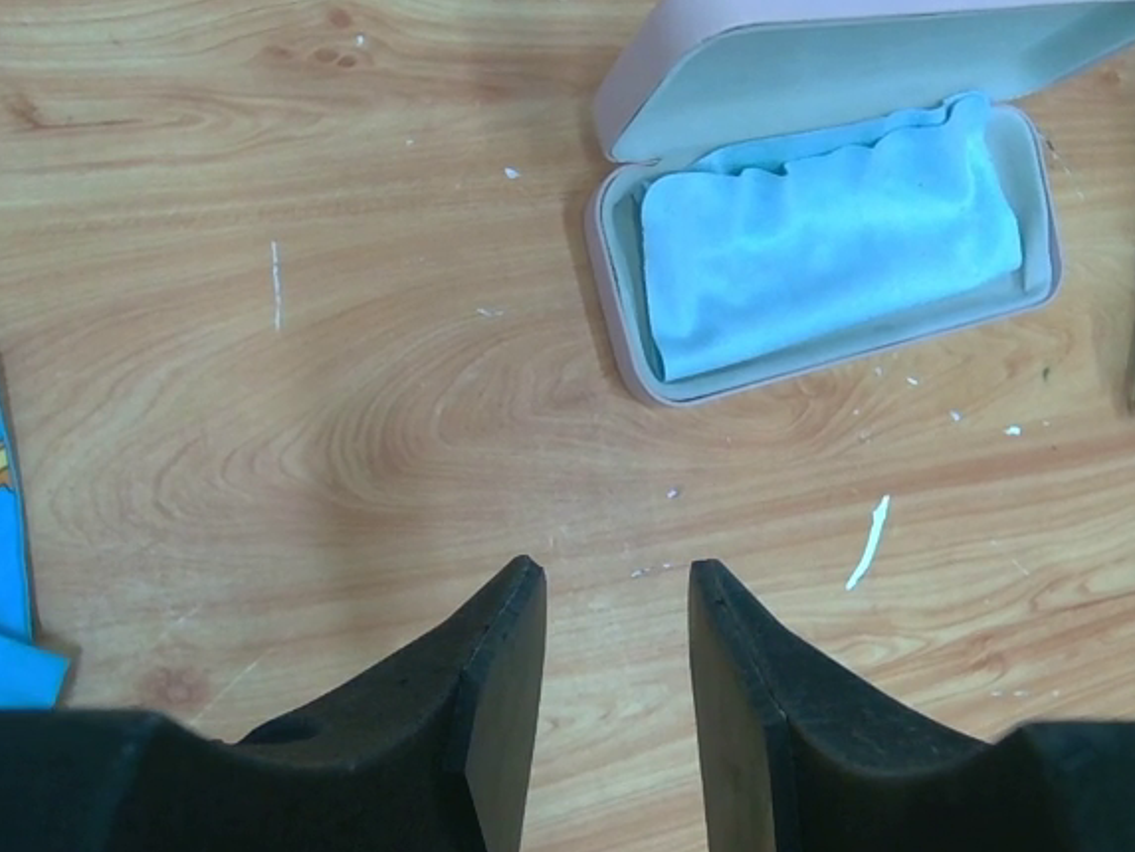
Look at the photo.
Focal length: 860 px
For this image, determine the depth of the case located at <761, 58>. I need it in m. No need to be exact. 0.20 metres
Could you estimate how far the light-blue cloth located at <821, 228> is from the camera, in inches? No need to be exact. 10 inches
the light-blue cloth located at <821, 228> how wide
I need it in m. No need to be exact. 0.06 metres
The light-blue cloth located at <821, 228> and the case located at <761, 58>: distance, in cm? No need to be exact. 7 centimetres
